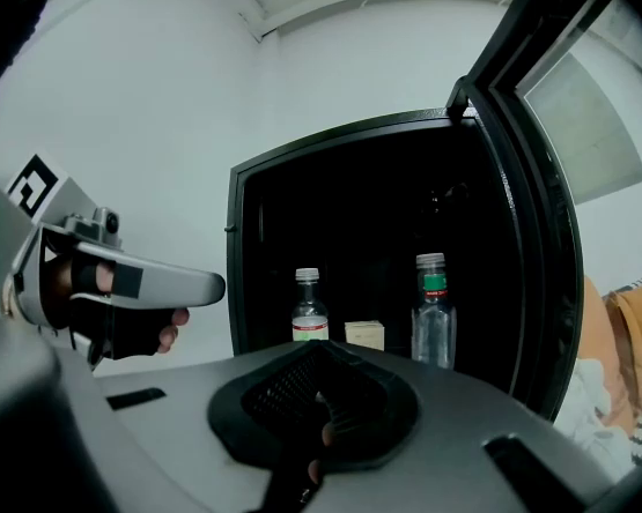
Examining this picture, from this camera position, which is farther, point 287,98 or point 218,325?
point 287,98

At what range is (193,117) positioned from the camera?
18.54 inches

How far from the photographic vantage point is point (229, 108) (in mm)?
633

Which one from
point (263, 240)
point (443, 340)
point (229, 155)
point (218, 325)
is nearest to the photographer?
point (443, 340)

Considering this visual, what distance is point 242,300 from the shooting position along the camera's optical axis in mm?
229

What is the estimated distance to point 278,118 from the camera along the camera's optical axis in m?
0.67

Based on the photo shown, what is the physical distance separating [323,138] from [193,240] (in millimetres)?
523

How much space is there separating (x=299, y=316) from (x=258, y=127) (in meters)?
0.82

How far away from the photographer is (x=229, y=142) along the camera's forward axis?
25.61 inches

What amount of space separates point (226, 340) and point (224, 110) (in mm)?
990

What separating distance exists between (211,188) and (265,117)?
424 millimetres

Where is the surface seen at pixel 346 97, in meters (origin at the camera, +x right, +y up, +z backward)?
(0.102, 0.651, -0.565)

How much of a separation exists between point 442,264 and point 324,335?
0.21 metres

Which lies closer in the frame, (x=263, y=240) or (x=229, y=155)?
(x=263, y=240)

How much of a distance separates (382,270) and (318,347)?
1.206 feet

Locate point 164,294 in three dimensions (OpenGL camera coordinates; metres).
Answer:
(-0.099, -0.023, -0.088)

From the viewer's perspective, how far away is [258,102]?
0.69 metres

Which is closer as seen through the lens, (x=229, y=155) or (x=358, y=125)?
(x=358, y=125)

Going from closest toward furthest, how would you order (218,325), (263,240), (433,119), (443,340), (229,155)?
(433,119)
(443,340)
(263,240)
(218,325)
(229,155)

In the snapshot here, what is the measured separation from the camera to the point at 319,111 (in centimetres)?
60.2

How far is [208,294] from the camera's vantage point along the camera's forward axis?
109 mm

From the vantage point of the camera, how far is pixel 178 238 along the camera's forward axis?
449 mm

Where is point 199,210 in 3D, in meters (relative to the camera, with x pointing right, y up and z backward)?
(-0.419, 0.159, -0.524)
